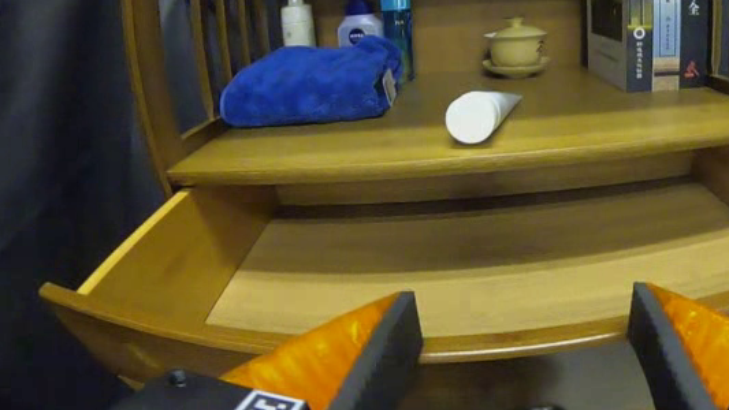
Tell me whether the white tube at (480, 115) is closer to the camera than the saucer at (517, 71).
Yes.
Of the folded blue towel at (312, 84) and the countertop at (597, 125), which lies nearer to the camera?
The countertop.
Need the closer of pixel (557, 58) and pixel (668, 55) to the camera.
Pixel (668, 55).
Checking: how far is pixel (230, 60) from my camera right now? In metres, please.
0.464 meters.
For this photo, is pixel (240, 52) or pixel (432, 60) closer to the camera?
Pixel (240, 52).
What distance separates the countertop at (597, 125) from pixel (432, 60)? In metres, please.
0.374 meters.
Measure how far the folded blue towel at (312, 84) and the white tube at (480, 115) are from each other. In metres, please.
0.183 meters.
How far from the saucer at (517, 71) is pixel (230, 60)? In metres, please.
0.359 meters.
